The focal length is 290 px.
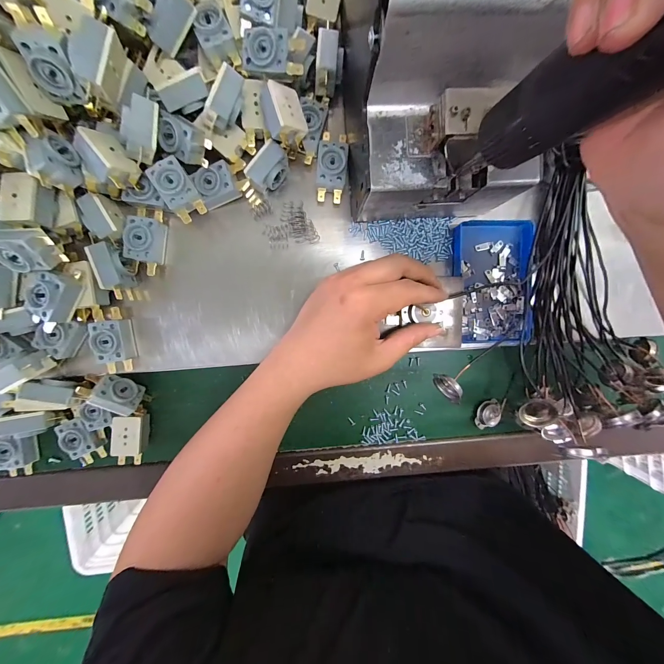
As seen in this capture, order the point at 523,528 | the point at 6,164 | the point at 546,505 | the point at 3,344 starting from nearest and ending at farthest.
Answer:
the point at 6,164 < the point at 3,344 < the point at 523,528 < the point at 546,505

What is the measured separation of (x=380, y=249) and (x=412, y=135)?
0.098 metres

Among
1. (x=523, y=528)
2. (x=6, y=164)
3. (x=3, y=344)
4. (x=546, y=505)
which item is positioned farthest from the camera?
(x=546, y=505)

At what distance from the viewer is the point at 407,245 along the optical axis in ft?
0.901

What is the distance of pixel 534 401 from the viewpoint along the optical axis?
0.242m

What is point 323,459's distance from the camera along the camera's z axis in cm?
31.4

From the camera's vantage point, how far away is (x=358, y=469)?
316mm

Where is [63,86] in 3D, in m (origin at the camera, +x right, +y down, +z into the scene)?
(-0.185, -0.169, 0.199)

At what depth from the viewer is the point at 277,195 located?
0.278 meters

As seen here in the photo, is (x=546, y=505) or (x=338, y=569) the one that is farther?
(x=546, y=505)

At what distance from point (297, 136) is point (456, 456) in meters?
0.352

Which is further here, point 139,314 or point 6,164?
point 139,314

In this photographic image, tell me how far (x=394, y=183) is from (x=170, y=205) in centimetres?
17.5

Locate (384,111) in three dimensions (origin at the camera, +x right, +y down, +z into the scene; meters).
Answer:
(0.035, -0.146, 0.192)

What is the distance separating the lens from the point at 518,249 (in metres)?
0.283

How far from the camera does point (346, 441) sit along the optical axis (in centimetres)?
31.6

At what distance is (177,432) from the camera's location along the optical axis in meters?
0.301

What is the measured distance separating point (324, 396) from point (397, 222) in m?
0.190

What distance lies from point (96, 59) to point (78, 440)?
313mm

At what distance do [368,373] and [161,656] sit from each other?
23.8 centimetres

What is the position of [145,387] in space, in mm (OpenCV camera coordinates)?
(-189, 57, 293)

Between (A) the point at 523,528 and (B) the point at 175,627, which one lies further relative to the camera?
(A) the point at 523,528

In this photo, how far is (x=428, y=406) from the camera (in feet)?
1.032
